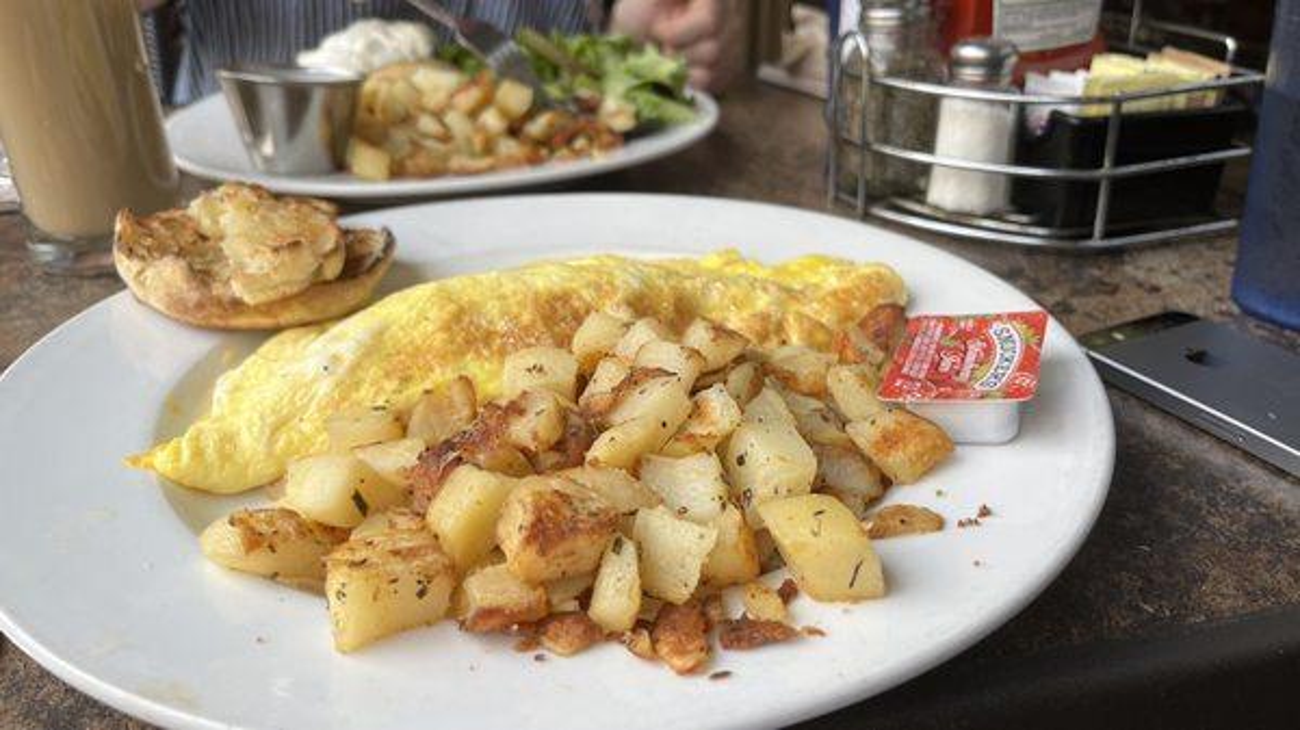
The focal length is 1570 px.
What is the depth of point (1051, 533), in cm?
42.0
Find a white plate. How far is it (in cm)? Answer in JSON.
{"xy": [228, 161], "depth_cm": 72.2}
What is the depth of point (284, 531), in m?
0.429
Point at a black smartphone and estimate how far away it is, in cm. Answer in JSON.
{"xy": [1207, 380], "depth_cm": 50.5}
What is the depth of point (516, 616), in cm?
40.5
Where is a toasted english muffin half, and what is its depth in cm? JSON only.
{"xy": [209, 274], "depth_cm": 55.3}
